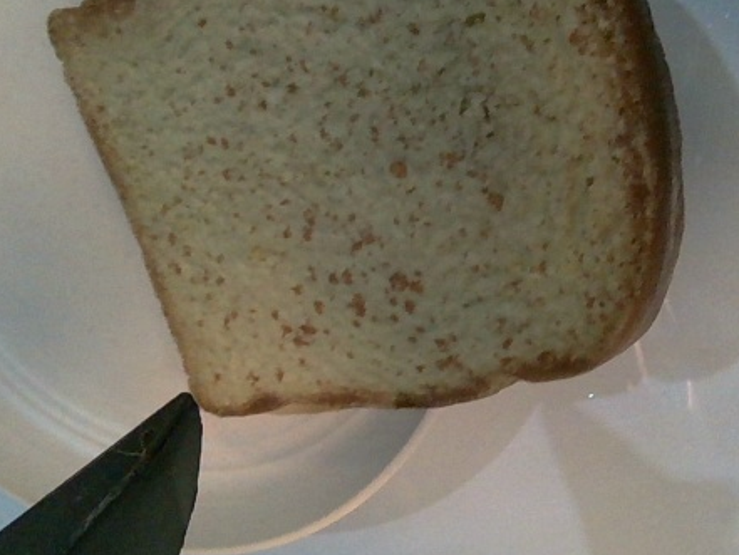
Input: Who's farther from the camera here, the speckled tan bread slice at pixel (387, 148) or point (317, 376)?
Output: Point (317, 376)
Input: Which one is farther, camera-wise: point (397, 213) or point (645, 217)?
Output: Point (397, 213)
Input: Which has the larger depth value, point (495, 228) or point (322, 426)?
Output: Point (322, 426)
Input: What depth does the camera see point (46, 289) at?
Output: ~0.224m
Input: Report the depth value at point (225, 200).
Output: ~0.157m
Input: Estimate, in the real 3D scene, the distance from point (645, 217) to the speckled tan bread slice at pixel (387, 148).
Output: ~0.050m
